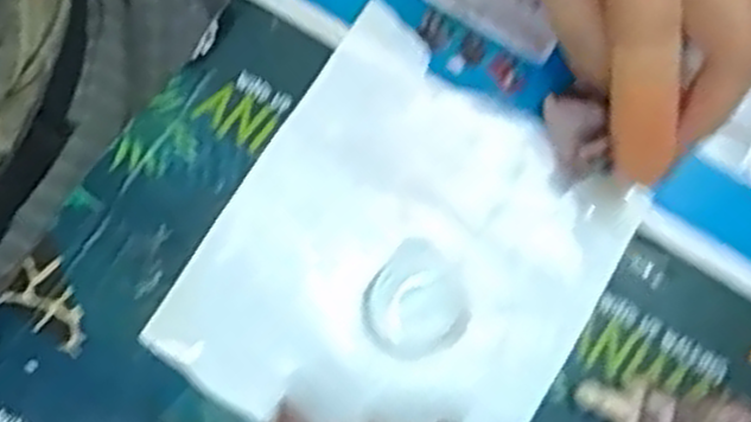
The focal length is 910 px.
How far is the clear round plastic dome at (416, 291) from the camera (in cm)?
30.0
